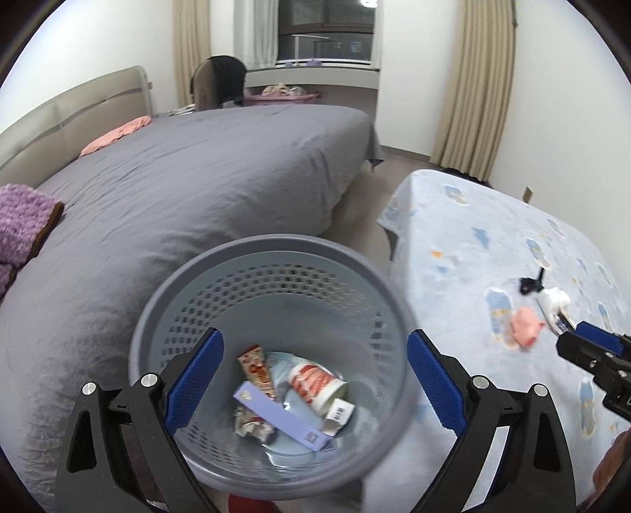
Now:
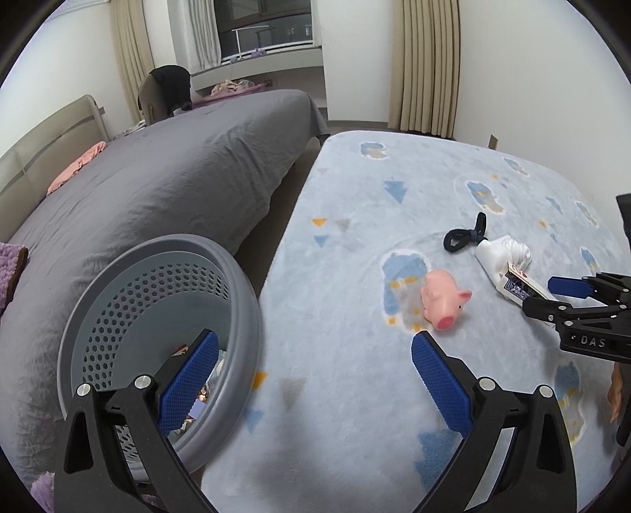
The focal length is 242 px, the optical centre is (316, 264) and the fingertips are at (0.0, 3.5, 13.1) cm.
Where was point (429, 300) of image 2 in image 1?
[521, 326]
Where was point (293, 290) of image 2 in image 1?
[434, 309]
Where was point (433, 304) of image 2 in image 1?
[524, 329]
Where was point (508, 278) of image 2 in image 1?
[559, 317]
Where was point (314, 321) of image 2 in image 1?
[453, 334]
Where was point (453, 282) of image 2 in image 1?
[535, 315]
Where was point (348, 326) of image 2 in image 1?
[474, 340]
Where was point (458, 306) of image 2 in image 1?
[538, 332]
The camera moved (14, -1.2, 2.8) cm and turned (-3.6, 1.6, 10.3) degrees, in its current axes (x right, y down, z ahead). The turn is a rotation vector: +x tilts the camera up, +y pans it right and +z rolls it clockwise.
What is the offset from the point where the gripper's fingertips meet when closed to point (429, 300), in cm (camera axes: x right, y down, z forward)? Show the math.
In image 1: (521, 326)
Lens distortion: too large to triangulate
Estimated depth ≈ 16.4 cm
Right of the camera ≈ 8.4 cm
Down from the camera ≈ 2.7 cm
From the fingertips = (right, down, depth) - fingertips = (8.4, 2.7, 16.4) - (0.0, 3.5, 13.1) = (8.4, -0.8, 3.3) cm
Between the fingers? no
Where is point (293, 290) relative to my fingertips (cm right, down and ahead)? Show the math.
In image 1: (434, 309)
Lens distortion: too large to triangulate
Estimated depth ≈ 20.5 cm
Right of the camera = (x - centre x) × depth / focal length = (293 - 316) × 20.5 / 242 = -1.9 cm
Down from the camera = (y - centre y) × depth / focal length = (290 - 264) × 20.5 / 242 = 2.2 cm
From the fingertips = (right, down, depth) - fingertips = (-1.9, 2.2, 20.5) - (0.0, 3.5, 13.1) = (-1.9, -1.3, 7.4) cm
Between the fingers? no
